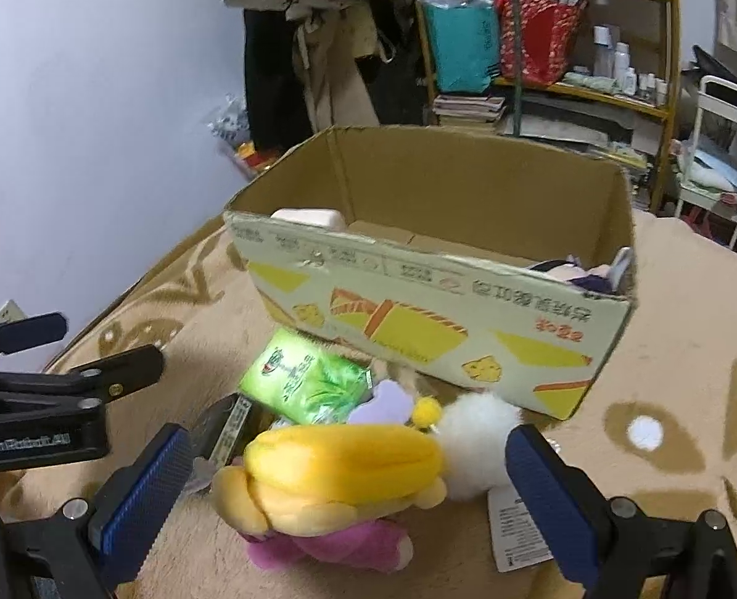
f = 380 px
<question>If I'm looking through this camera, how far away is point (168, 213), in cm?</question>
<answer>109.1 cm.</answer>
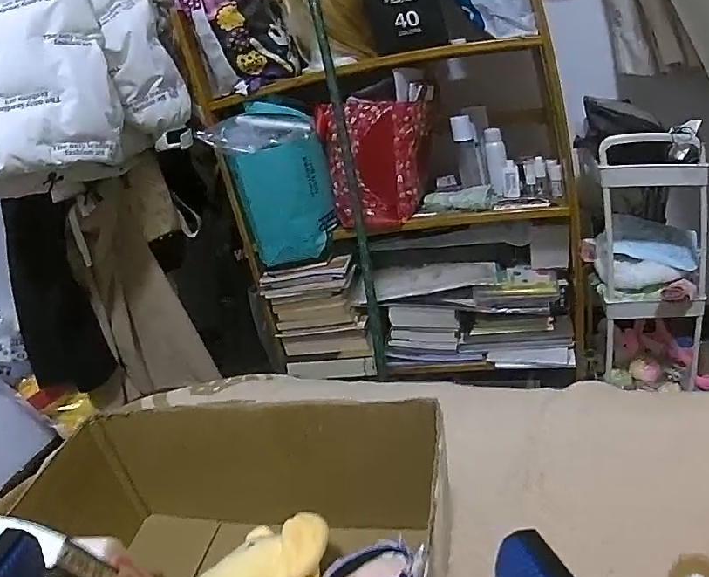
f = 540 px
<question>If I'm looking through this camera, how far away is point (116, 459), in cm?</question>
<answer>35.6 cm.</answer>
